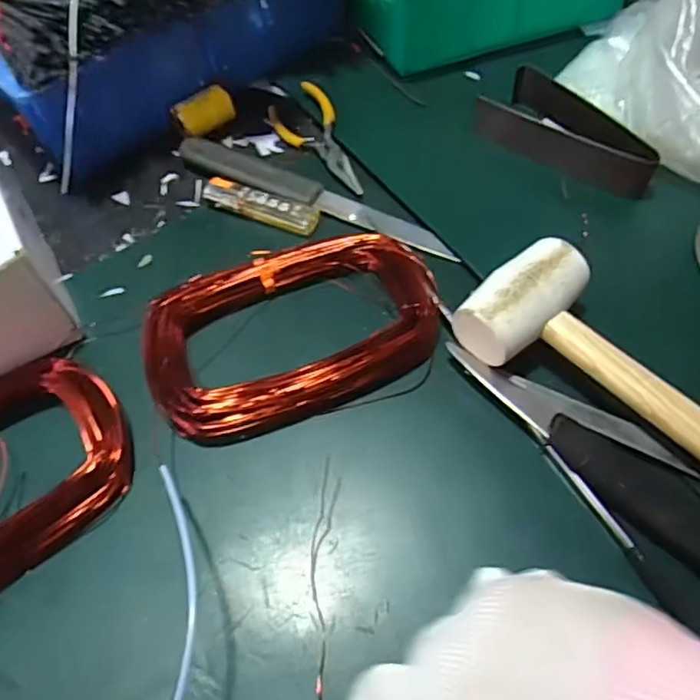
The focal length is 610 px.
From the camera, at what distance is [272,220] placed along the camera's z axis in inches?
17.19

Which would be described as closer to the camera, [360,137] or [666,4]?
[666,4]

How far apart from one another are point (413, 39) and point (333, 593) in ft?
1.406

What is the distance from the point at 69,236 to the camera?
44.6 centimetres

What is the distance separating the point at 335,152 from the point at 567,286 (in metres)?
0.212

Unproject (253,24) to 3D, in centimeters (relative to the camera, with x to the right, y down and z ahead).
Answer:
(-7.8, -26.4, 49.6)

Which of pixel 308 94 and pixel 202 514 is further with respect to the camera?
pixel 308 94

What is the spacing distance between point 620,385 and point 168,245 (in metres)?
0.313

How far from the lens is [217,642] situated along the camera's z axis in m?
0.296

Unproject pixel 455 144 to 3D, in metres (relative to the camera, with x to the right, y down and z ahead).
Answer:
(0.085, -0.166, 0.494)

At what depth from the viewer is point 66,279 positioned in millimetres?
426

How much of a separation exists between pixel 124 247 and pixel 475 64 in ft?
1.106

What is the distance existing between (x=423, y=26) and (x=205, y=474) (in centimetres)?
39.2

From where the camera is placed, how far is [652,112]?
1.408 ft

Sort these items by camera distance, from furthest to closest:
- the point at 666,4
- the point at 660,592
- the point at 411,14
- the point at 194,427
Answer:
the point at 411,14 → the point at 666,4 → the point at 194,427 → the point at 660,592

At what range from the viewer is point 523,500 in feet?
1.125

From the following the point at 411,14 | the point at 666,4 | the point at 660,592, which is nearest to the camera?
the point at 660,592

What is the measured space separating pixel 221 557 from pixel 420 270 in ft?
0.674

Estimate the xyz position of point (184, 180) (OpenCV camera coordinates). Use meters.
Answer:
(-0.129, -0.132, 0.476)

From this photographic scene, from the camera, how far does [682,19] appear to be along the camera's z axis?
43.2 cm

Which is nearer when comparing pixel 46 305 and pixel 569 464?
pixel 569 464

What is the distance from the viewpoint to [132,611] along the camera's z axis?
317 mm

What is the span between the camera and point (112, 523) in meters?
0.336
